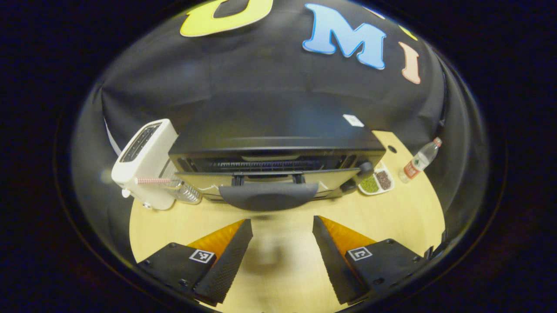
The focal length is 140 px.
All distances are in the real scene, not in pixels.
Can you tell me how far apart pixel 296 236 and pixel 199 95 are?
56.5 cm

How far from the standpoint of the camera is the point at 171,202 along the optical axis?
0.266 metres

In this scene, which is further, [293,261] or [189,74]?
[189,74]

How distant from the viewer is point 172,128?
0.284 m

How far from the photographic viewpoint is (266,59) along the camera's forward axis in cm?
33.3

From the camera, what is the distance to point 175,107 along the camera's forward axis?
1.319 feet

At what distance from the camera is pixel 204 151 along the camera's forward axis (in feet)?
0.508

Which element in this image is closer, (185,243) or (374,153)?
(374,153)

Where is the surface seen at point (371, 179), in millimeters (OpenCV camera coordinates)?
(272, 66, 337)

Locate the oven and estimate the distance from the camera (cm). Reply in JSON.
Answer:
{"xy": [278, 143], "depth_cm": 16.5}

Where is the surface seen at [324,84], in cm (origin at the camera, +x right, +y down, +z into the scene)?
(16.7, -30.7, 41.9)

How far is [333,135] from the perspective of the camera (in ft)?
0.596

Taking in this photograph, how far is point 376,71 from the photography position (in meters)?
0.351

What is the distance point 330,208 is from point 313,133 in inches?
8.34

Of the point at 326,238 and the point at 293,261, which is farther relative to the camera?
the point at 293,261

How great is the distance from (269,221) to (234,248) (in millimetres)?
191

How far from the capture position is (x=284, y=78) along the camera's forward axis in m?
0.394

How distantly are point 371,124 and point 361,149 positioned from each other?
57.3cm

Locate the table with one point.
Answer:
(392, 217)
